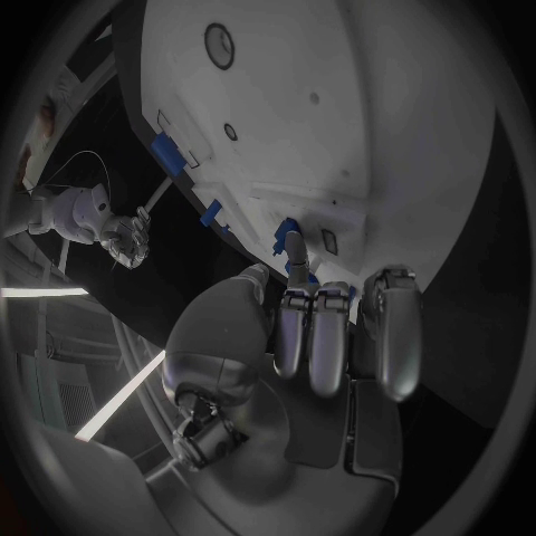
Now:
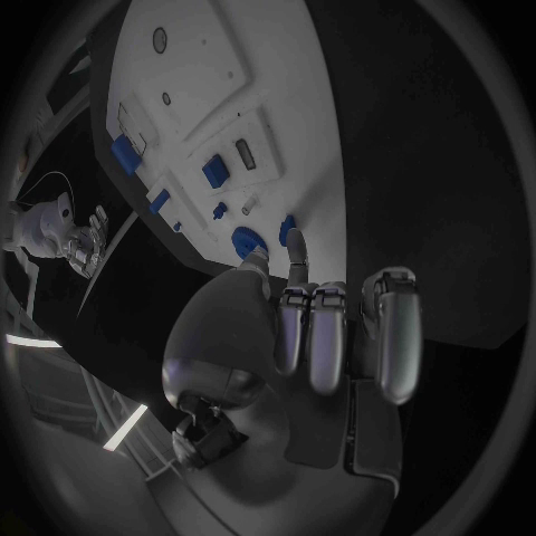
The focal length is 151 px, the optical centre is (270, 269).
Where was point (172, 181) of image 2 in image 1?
[227, 196]
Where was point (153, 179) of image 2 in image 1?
[202, 180]
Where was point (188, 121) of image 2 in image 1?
[261, 171]
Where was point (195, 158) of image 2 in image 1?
[264, 203]
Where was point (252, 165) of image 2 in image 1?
[333, 253]
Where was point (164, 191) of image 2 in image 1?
[216, 202]
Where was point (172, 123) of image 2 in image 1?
[236, 160]
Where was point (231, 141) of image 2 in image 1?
[317, 224]
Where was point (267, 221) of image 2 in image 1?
[328, 276]
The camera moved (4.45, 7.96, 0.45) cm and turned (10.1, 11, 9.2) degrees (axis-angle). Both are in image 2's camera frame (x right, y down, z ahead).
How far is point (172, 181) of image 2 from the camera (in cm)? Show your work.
In image 1: (227, 196)
Lens distortion: too large to triangulate
Depth by eye: about 19.7 cm
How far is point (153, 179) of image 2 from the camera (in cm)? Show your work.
In image 1: (202, 180)
Lens distortion: too large to triangulate
Depth by eye: about 22.7 cm
